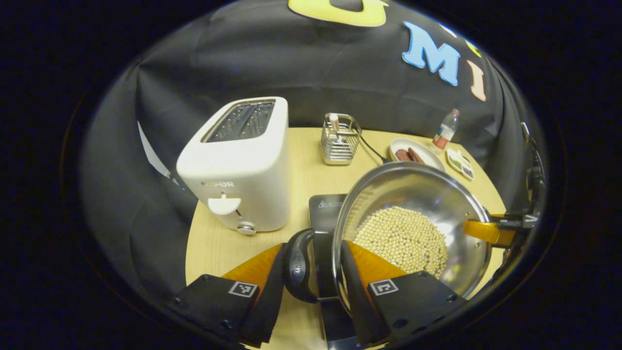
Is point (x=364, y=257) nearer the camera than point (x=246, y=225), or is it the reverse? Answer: point (x=364, y=257)
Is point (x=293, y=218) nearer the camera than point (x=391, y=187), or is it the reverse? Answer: point (x=391, y=187)
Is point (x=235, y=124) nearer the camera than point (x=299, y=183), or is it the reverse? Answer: point (x=235, y=124)
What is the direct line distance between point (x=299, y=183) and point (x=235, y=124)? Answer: 19.8 cm
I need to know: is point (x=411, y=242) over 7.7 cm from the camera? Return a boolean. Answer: true
